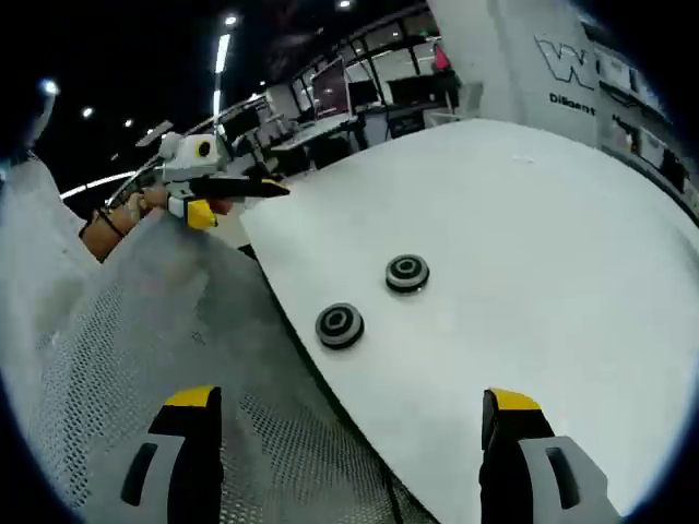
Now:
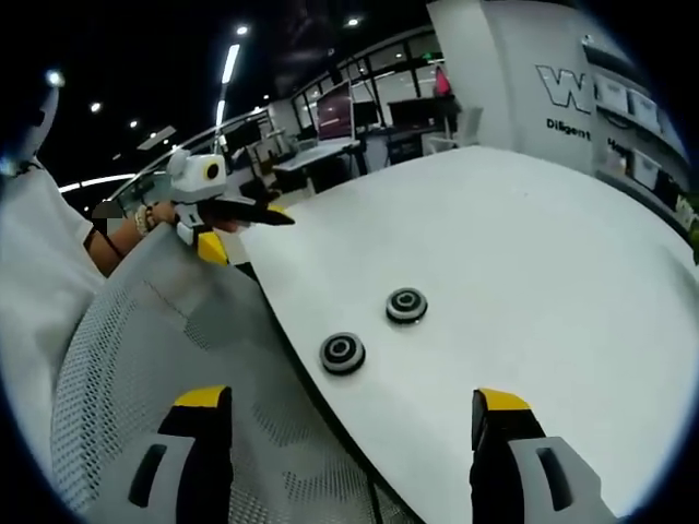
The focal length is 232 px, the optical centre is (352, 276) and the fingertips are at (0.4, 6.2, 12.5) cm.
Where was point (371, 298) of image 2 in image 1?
[370, 266]
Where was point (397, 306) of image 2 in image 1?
[396, 273]
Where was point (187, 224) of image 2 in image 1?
[177, 196]
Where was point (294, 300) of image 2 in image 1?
[291, 273]
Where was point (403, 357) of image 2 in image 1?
[405, 327]
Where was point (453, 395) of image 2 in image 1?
[459, 372]
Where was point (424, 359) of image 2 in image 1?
[427, 329]
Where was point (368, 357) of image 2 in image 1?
[367, 329]
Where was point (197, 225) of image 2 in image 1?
[187, 196]
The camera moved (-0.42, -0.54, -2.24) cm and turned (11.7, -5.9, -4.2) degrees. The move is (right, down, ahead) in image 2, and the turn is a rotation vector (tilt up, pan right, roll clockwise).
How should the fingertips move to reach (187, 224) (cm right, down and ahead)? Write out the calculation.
In image 1: (177, 196)
Lens distortion: too large to triangulate
Depth by eye: about 22.1 cm
Right of the camera: about -19.9 cm
Down from the camera: about -6.2 cm
From the fingertips = (right, down, depth) - fingertips = (-19.9, -6.2, 22.1) - (0.4, 6.2, 12.5) = (-20.3, -12.4, 9.6) cm
Between the fingers? no
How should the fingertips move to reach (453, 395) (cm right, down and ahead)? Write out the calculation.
In image 1: (459, 372)
Lens distortion: too large to triangulate
Depth by eye: about 16.2 cm
Right of the camera: about 8.4 cm
Down from the camera: about 10.0 cm
From the fingertips = (right, down, depth) - fingertips = (8.4, 10.0, 16.2) - (0.4, 6.2, 12.5) = (8.0, 3.8, 3.7) cm
Between the fingers? no
